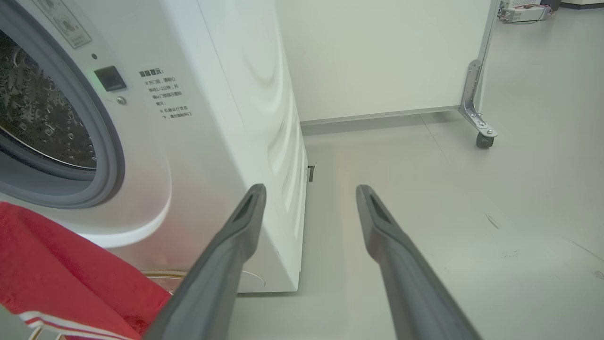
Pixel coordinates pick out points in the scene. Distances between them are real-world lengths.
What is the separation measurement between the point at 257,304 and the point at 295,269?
125mm

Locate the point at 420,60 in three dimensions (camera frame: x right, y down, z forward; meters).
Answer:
(0.398, -0.409, 0.747)

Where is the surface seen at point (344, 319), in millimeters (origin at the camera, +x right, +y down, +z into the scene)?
(91, 271, 462)

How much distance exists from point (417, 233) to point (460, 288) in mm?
150

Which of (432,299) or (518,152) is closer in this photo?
(432,299)

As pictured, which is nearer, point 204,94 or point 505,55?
point 204,94

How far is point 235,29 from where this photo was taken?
0.949ft

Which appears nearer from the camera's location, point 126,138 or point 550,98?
point 126,138

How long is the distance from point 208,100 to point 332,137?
807 millimetres

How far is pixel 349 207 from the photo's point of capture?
0.678 m

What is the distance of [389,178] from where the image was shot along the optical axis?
73.9cm

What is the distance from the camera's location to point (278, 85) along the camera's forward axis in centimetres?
51.5

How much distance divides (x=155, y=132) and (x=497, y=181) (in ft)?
2.717

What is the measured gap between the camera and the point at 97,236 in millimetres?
396

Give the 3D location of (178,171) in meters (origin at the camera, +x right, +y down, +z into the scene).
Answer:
(-0.140, -0.017, 0.269)

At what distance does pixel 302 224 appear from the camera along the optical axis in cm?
62.0

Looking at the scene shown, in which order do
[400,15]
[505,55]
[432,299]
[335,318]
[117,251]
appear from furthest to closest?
[505,55]
[400,15]
[335,318]
[117,251]
[432,299]

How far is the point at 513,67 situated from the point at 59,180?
73.60 inches

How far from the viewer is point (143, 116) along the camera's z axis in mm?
245

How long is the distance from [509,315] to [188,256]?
0.602 metres

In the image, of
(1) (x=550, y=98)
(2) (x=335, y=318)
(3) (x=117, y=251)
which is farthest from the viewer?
(1) (x=550, y=98)

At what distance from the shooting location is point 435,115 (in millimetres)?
962

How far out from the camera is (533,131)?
30.33 inches
